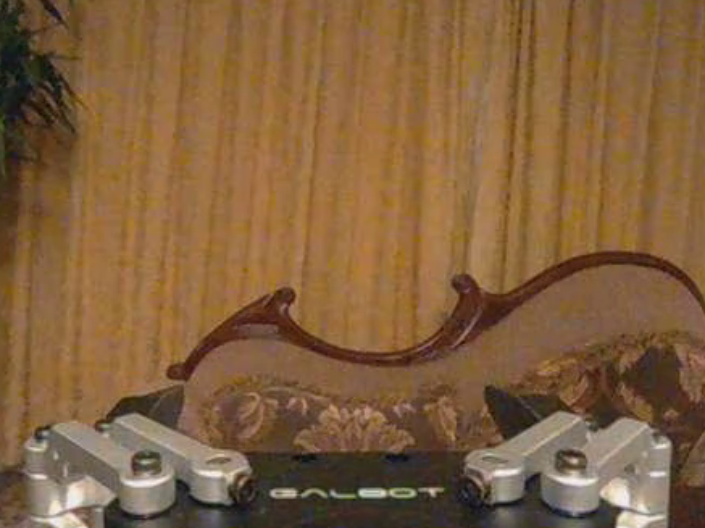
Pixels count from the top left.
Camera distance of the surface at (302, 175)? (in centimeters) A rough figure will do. 246 centimeters
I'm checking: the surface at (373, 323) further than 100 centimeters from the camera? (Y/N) Y
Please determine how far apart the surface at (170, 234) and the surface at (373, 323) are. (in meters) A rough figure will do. 0.88 meters
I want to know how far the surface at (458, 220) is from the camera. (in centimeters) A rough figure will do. 252 centimeters
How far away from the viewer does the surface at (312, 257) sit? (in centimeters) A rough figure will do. 249 centimeters
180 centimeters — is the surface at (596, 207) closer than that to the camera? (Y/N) N
